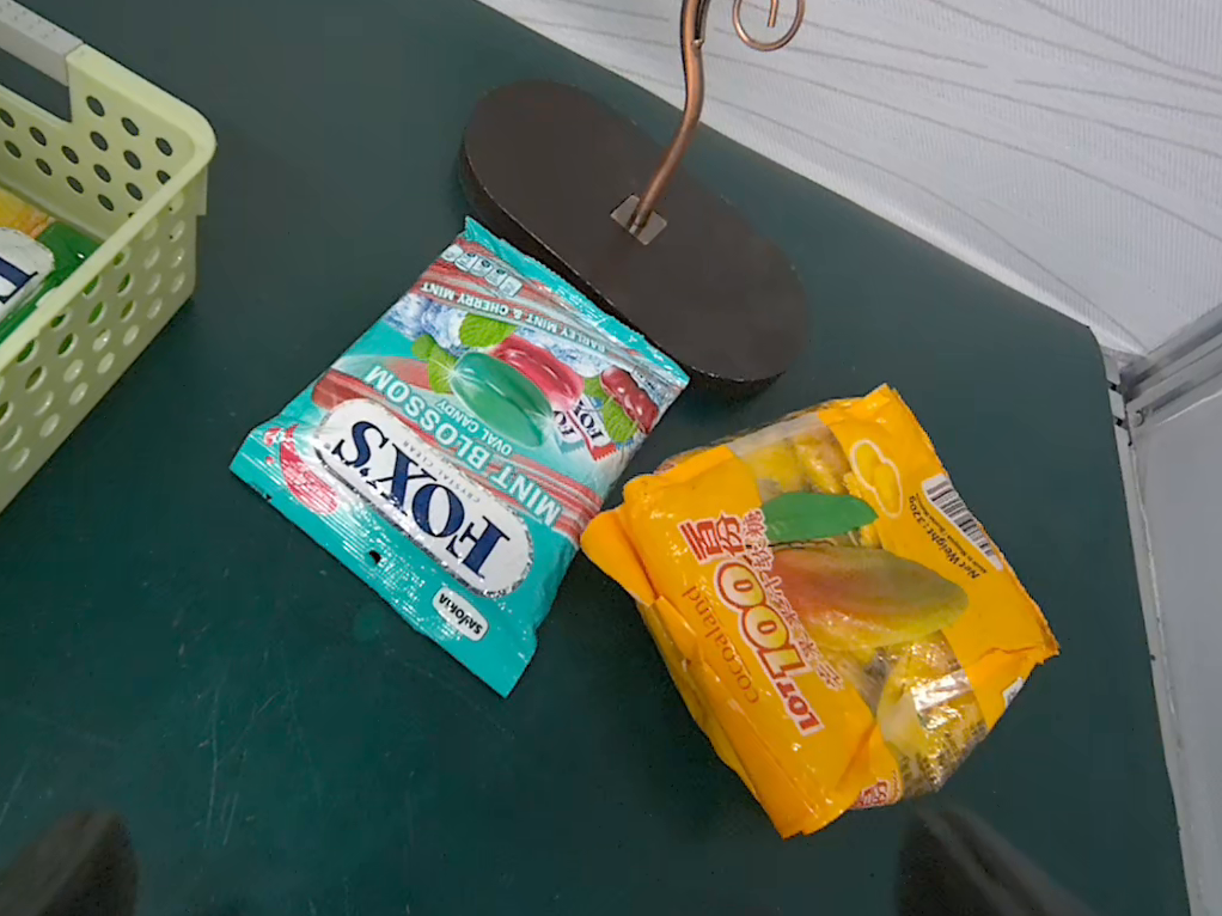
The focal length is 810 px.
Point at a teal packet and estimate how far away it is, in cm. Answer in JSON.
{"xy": [448, 456], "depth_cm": 34.2}
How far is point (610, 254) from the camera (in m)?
0.43
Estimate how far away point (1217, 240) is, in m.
0.51
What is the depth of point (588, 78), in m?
0.54
